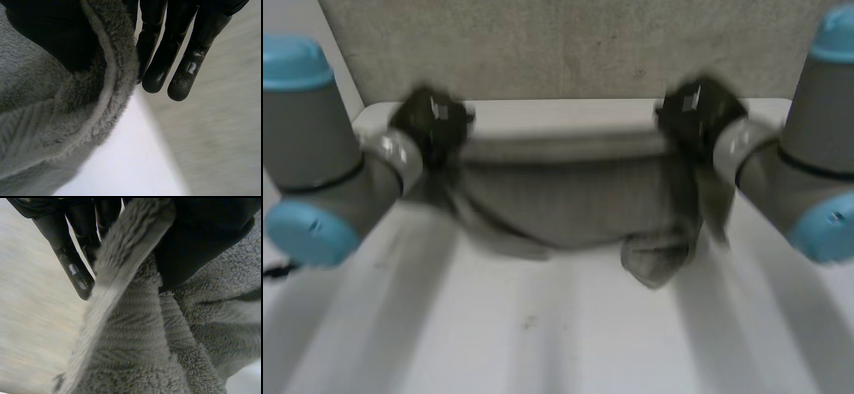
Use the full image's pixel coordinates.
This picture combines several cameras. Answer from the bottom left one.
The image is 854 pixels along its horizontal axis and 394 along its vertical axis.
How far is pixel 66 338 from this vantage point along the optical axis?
574 millimetres

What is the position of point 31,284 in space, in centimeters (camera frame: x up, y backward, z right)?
(4.1, -51.2, -32.0)

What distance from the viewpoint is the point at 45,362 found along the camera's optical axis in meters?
0.548

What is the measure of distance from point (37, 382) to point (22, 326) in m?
0.199

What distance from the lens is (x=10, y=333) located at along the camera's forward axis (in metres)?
0.496

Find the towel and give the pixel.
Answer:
[130,333]

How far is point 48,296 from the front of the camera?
1.759 ft

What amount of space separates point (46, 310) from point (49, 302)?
0.027 metres

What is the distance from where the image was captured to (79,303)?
584 mm

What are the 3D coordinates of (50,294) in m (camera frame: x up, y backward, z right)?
(0.010, -0.540, -0.271)

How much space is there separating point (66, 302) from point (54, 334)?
11.8 centimetres

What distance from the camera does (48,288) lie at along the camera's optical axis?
0.535 m

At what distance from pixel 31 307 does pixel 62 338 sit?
0.485 ft

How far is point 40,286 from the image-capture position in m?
0.525

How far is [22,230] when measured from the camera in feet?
1.608
